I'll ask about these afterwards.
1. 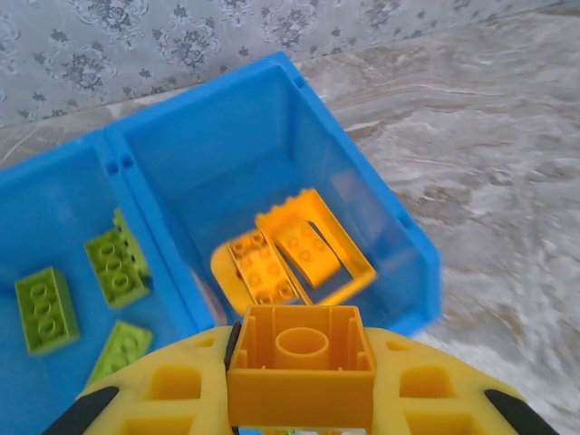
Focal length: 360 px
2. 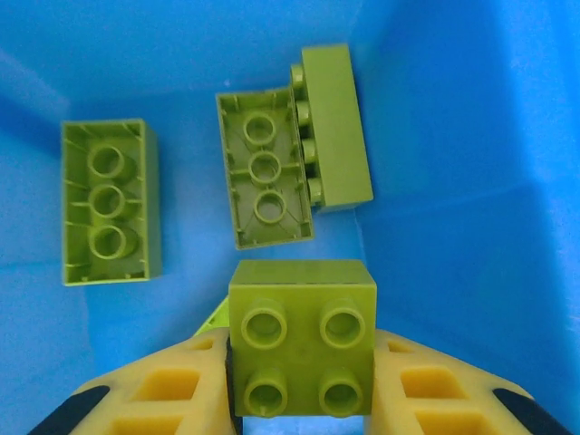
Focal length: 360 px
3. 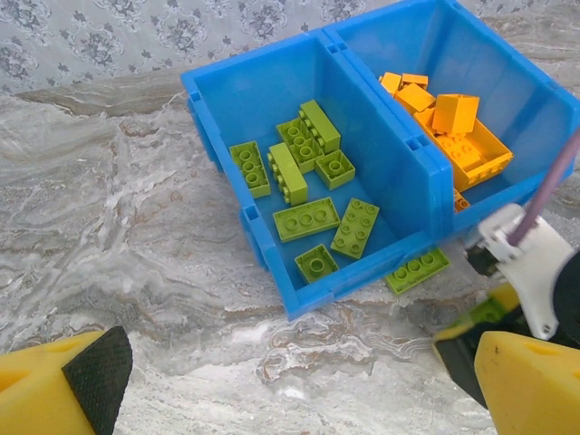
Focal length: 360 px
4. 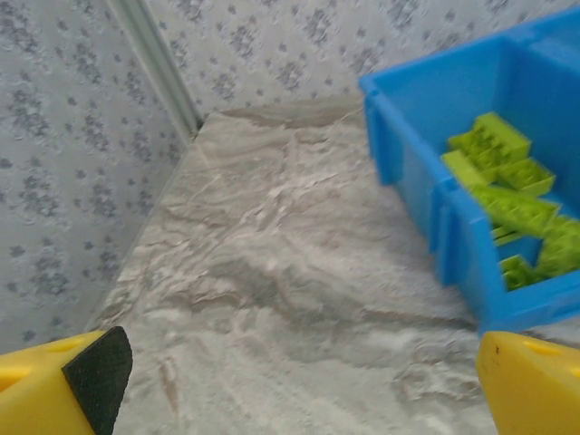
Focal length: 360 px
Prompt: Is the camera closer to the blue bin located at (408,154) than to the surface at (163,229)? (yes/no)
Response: yes

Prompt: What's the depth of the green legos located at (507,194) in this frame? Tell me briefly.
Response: About 29.0 centimetres.

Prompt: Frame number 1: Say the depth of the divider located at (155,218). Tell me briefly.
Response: 23.0 centimetres, roughly.

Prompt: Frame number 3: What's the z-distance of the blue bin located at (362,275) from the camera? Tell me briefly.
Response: Close to 30.3 centimetres.

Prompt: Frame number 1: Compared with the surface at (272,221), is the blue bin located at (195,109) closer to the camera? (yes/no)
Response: yes

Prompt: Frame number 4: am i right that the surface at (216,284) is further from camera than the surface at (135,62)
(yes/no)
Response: no

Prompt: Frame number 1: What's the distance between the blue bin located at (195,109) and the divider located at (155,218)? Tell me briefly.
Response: Straight line: 9.8 centimetres.

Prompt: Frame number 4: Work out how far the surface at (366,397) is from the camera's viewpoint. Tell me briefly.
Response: 25.5 centimetres.

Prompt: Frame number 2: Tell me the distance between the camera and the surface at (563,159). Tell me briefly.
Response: About 6.2 centimetres from the camera.

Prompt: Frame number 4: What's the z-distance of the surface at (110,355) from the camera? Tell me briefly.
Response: 8.6 centimetres or so.

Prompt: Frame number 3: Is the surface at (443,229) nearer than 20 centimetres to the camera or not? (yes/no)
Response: no

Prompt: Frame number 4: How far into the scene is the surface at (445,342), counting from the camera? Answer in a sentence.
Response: I'd say 26.7 centimetres.

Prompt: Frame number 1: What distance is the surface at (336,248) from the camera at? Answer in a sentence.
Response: The camera is 32.9 centimetres from the surface at (336,248).

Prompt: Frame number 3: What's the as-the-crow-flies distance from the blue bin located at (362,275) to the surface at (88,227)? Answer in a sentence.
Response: My estimate is 30.1 centimetres.

